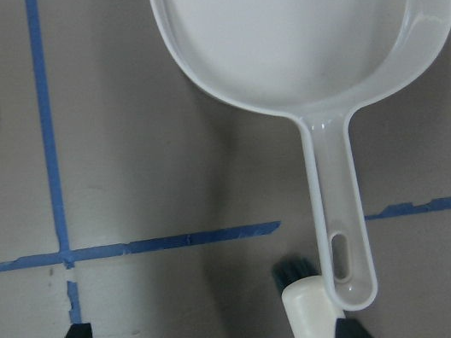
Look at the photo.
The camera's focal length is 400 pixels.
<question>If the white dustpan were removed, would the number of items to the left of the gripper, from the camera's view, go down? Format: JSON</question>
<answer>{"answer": "no"}</answer>
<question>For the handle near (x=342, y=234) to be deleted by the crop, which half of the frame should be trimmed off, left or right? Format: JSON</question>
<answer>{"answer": "right"}</answer>
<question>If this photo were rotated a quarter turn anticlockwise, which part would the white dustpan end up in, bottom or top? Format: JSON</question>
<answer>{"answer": "top"}</answer>
